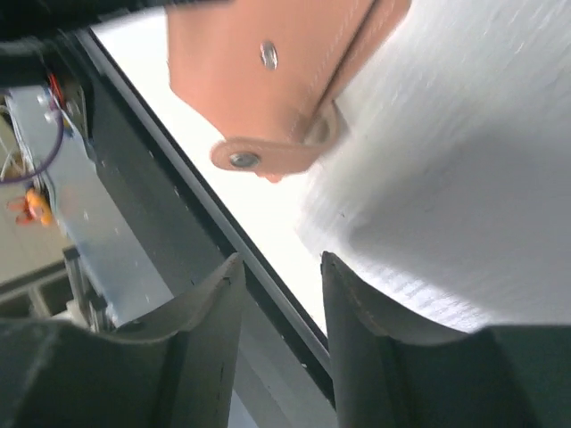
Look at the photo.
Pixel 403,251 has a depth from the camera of 137 mm.
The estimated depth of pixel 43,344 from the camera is 31 mm.
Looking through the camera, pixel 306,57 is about 127 mm away.
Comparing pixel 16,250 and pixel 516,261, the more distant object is pixel 16,250.
